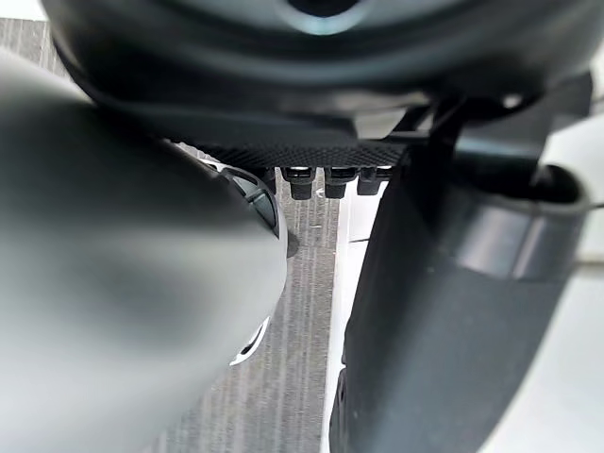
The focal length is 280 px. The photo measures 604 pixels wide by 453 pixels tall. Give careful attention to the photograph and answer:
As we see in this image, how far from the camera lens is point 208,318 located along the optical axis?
7.2 cm

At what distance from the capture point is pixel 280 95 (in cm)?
4.8

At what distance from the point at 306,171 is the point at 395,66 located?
0.083 metres

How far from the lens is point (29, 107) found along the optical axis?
47 millimetres

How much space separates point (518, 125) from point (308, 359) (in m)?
0.597

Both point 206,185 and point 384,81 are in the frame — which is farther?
point 206,185

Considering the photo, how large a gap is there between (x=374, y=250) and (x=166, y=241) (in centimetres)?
4.6

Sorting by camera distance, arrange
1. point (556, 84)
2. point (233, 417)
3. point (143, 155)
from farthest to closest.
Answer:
point (233, 417) > point (143, 155) > point (556, 84)

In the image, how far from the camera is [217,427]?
0.553 m

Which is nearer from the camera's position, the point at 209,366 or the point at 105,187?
the point at 105,187

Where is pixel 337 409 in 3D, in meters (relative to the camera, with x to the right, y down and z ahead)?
(0.007, 0.052, 0.088)

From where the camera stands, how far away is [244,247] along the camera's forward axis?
9.2 centimetres

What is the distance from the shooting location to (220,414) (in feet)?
1.817

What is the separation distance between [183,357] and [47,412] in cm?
2.6

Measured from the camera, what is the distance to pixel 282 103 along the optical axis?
0.163 feet

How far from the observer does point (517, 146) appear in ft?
0.148

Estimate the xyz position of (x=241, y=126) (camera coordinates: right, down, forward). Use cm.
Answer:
(-1.5, -2.4, 5.8)

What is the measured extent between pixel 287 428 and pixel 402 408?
0.627m

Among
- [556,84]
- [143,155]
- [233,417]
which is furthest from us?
[233,417]

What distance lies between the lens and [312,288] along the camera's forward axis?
0.583 m

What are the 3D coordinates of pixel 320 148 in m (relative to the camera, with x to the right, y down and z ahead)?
(0.001, -0.024, 0.074)

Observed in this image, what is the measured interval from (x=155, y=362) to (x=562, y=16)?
0.088 m
